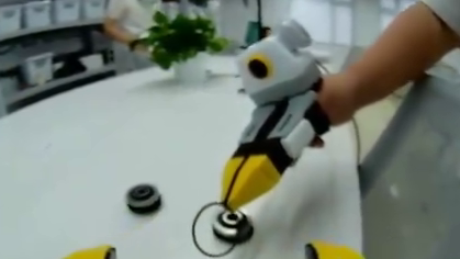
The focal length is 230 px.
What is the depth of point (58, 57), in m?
2.000
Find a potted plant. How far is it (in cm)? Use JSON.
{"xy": [180, 41], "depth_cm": 82.6}
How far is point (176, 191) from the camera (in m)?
0.300
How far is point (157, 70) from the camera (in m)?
1.359
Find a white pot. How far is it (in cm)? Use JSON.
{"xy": [190, 72], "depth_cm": 91.0}
